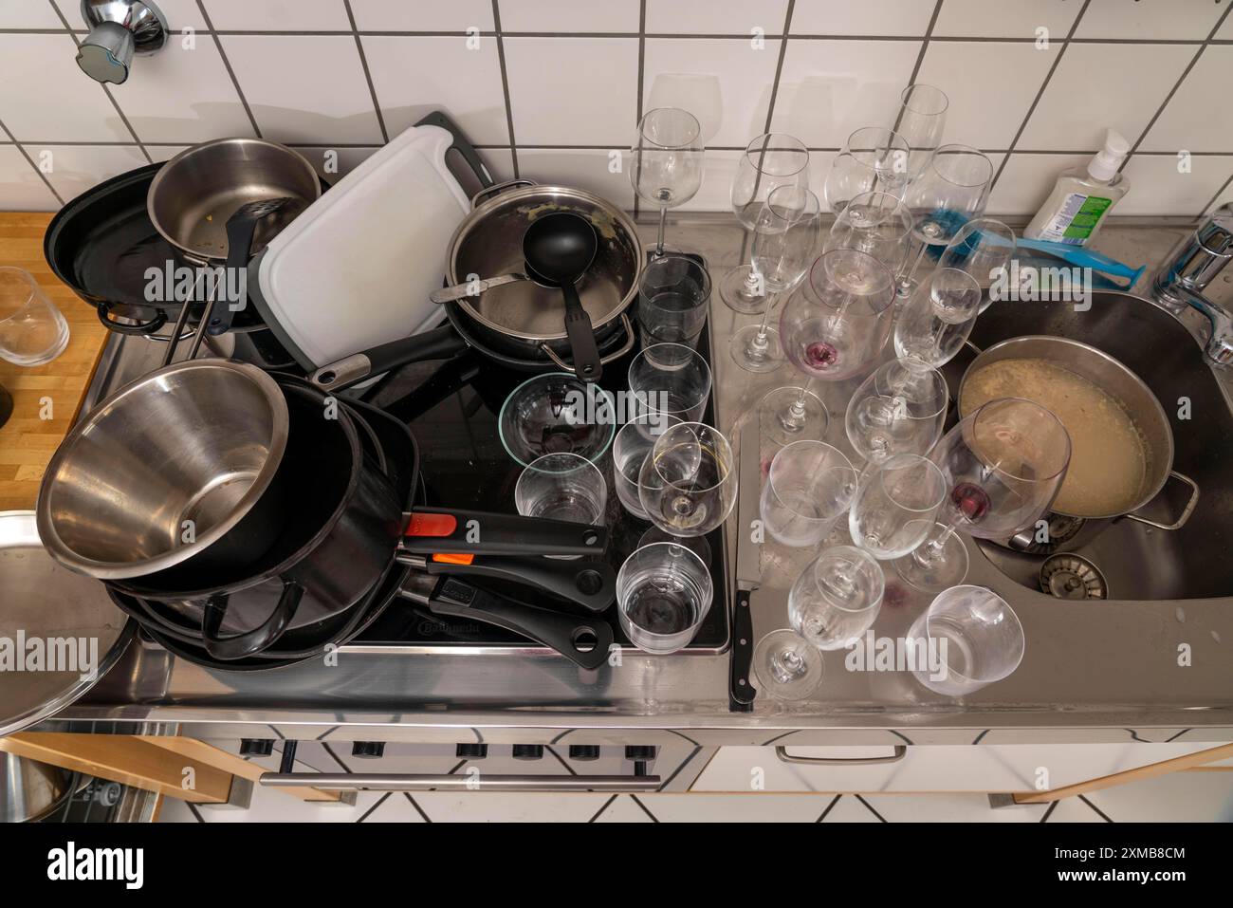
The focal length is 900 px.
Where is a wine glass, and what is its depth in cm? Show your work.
Pixel: (830, 336)
Opposite edges: (778, 442), (867, 254)
Apparent span = √((867 − 778)² + (442 − 254)²) = 208 px
Actual span ≈ 22.1 cm
Distance = focal length × actual span / apparent span = 900 × 22.1 / 208 = 95.6 cm
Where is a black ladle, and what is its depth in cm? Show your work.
Pixel: (563, 269)
Opposite edges: (553, 213), (591, 380)
Apparent span = √((591 − 553)² + (380 − 213)²) = 171 px
Actual span ≈ 17.9 cm
Distance = focal length × actual span / apparent span = 900 × 17.9 / 171 = 94.2 cm
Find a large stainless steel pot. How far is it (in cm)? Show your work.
Pixel: (1133, 406)
Opposite edges: (1042, 335), (1155, 527)
Apparent span = √((1155 − 1042)² + (527 − 335)²) = 223 px
Actual span ≈ 25.2 cm
Distance = focal length × actual span / apparent span = 900 × 25.2 / 223 = 101.7 cm
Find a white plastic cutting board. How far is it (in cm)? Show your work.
Pixel: (366, 251)
Opposite edges: (295, 345), (450, 138)
Apparent span = √((450 − 295)² + (345 − 138)²) = 259 px
Actual span ≈ 27.0 cm
Distance = focal length × actual span / apparent span = 900 × 27.0 / 259 = 93.8 cm
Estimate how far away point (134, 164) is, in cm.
103.0
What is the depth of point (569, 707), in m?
0.820
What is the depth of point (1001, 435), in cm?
90.1
